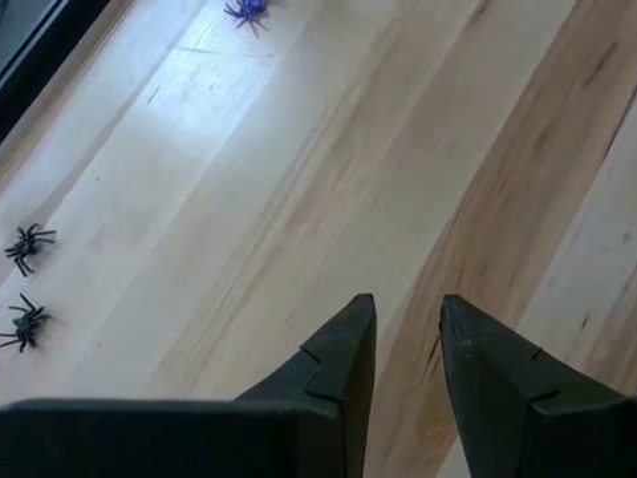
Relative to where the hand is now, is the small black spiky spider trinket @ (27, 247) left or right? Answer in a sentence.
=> Aligning the TCP with the small black spiky spider trinket @ (27, 247) requires a shift to the left.
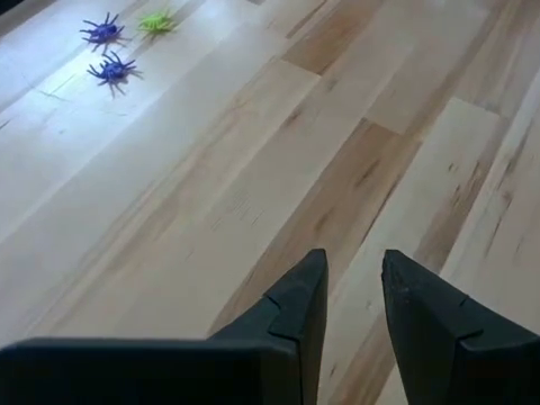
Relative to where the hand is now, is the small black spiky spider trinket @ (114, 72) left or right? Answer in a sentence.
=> Aligning the TCP with the small black spiky spider trinket @ (114, 72) requires a shift to the left.
